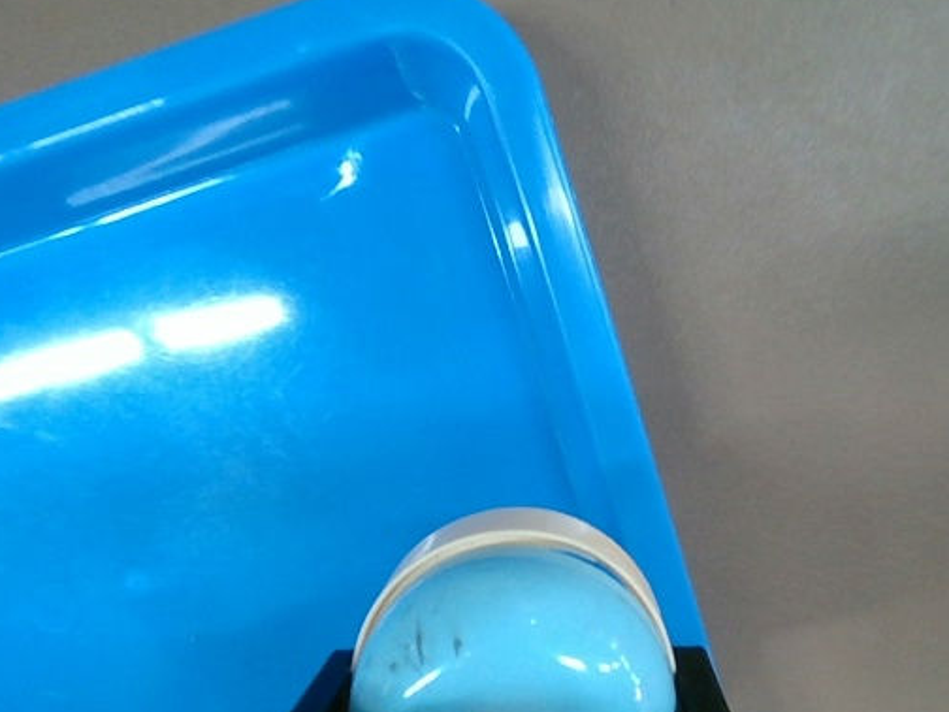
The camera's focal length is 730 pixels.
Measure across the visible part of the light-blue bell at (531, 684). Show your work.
Actual size ~ 5.4 cm
Edge pixels: (353, 684), (675, 684)
Size in the image = 675 - 353 = 322 px
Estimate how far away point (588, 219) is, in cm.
21.0
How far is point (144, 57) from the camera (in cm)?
17.9
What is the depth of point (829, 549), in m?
0.22
